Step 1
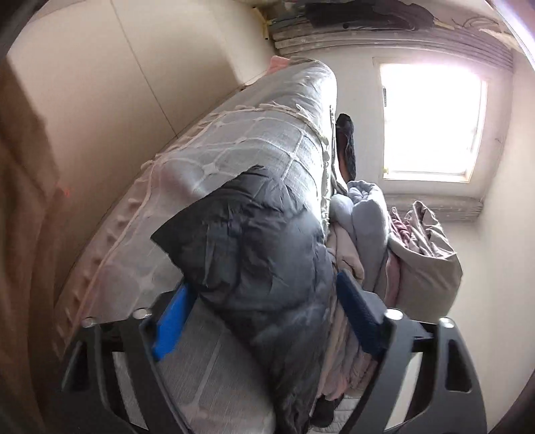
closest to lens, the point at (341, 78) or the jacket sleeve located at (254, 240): The jacket sleeve located at (254, 240).
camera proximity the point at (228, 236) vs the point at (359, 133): The point at (228, 236).
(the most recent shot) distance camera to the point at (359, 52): 99.1 cm.
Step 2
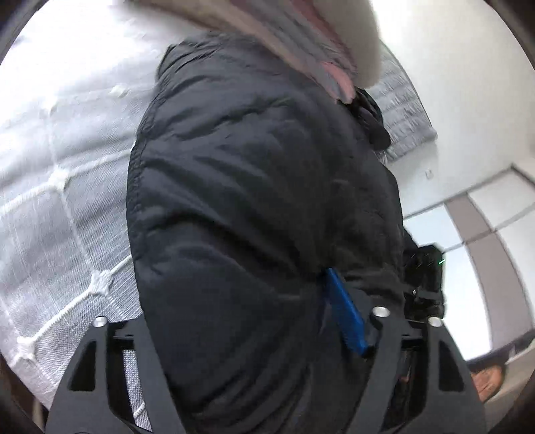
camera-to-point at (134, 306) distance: 10.7 cm.
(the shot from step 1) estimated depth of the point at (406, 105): 117.4 cm.
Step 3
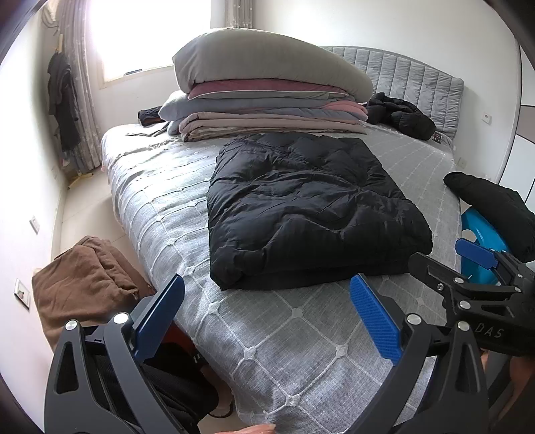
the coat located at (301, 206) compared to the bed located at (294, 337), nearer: The bed.
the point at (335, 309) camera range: 22.6 cm.
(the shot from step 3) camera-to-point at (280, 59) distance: 61.8 cm.
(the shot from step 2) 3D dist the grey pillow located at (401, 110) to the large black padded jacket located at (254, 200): 186.3 cm.
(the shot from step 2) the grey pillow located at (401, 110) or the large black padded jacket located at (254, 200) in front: The large black padded jacket.
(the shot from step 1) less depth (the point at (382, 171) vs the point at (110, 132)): The point at (110, 132).
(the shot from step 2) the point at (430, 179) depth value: 154.1 cm.
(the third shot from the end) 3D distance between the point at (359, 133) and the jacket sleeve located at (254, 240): 177.8 cm.
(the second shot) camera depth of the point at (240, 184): 7.5 cm.
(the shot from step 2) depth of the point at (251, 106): 9.1 cm.
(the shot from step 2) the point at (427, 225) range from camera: 152.7 cm.
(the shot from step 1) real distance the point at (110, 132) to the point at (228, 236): 37.1 cm.
